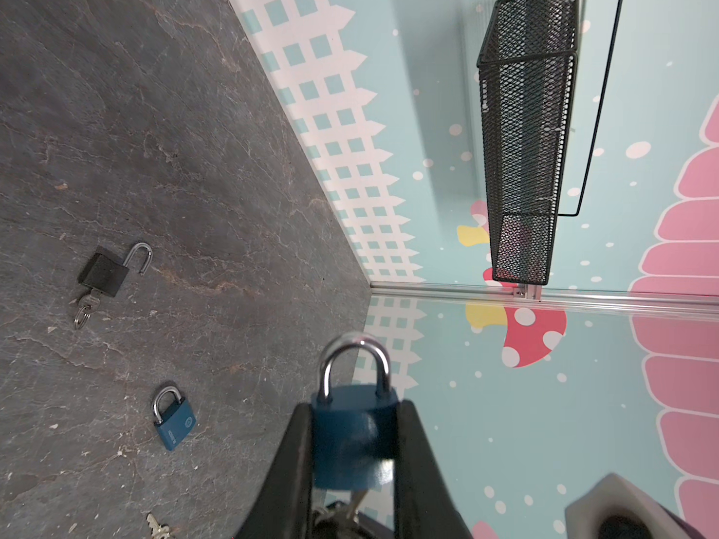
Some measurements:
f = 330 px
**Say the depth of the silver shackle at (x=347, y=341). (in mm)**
Relative to the camera, the silver shackle at (x=347, y=341) sits at a depth of 89 millimeters.

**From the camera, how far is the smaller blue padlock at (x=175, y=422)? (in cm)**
The smaller blue padlock at (x=175, y=422) lies at roughly 36.1 centimeters from the camera.

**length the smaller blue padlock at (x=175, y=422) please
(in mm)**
At its longest, the smaller blue padlock at (x=175, y=422) measures roughly 57 millimeters.

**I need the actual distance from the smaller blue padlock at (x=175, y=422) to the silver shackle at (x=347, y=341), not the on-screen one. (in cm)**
The 3D distance between the smaller blue padlock at (x=175, y=422) and the silver shackle at (x=347, y=341) comes to 37.1 centimeters.

